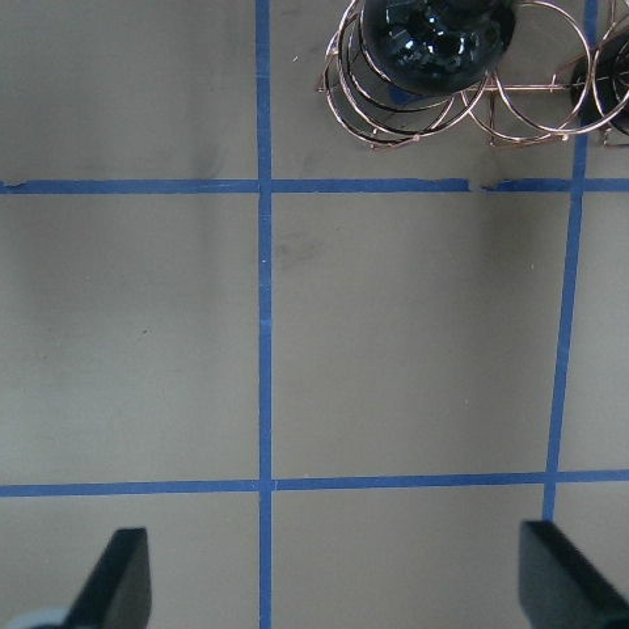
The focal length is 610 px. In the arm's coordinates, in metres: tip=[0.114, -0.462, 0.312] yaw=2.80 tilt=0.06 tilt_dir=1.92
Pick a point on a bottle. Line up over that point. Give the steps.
Bottle: pixel (434, 46)
Going straight down, the gripper lands at: (286, 334)
Offset right in the image ≈ 0.062 m
Offset up in the image ≈ 0.160 m
Image right, in the arm's axes = (cos(yaw), sin(yaw)) = (cos(2.80), sin(2.80)) = (-0.942, 0.335)
Image up, in the arm's axes = (-sin(yaw), cos(yaw)) = (-0.335, -0.942)
Move = offset right × image right + offset up × image up = 0.062 × (-0.942, 0.335) + 0.160 × (-0.335, -0.942) = (-0.112, -0.130) m
Goal = tip + move = (0.114, -0.462) + (-0.112, -0.130) = (0.002, -0.592) m
Distance to move = √((-0.112)² + (-0.130)²) = 0.172 m
Lined up before moving (within 0.02 m)? 0.172 ≥ 0.02, so no
